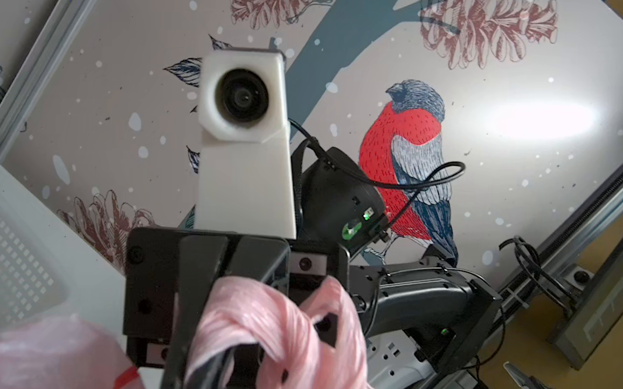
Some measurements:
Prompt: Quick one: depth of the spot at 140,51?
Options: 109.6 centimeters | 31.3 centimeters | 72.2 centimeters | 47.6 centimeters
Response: 72.2 centimeters

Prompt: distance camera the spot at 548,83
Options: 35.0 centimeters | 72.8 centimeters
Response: 72.8 centimeters

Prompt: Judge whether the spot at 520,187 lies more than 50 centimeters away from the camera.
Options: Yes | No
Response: Yes

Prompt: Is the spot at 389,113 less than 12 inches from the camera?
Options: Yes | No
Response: No

